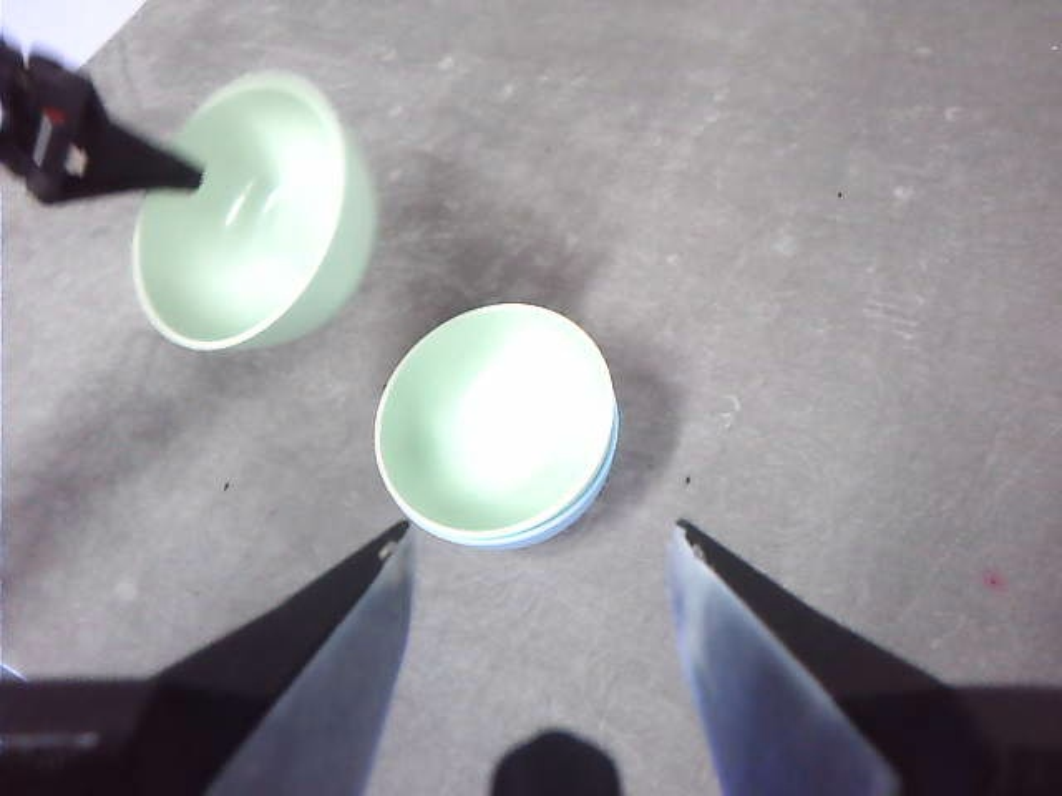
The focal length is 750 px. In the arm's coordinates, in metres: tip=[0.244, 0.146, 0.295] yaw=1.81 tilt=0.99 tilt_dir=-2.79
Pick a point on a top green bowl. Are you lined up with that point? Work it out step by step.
Top green bowl: pixel (249, 261)
Going straight down, the gripper lands at: (633, 780)
Error right in the image: about -0.209 m
Error up in the image: about 0.270 m
Image right, in the arm's axes = (cos(yaw), sin(yaw)) = (cos(1.81), sin(1.81)) = (-0.237, 0.972)
Image up, in the arm's axes = (-sin(yaw), cos(yaw)) = (-0.972, -0.237)
Move = error right * image right + error up * image up = -0.209 * (-0.237, 0.972) + 0.270 * (-0.972, -0.237) = (-0.213, -0.267) m
New position = tip + move = (0.244, 0.146) + (-0.213, -0.267) = (0.031, -0.121) m
Length of the move = sqrt((-0.213)^2 + (-0.267)^2) = 0.342 m
Lined up (within 0.02 m)? 0.342 >= 0.02, so no
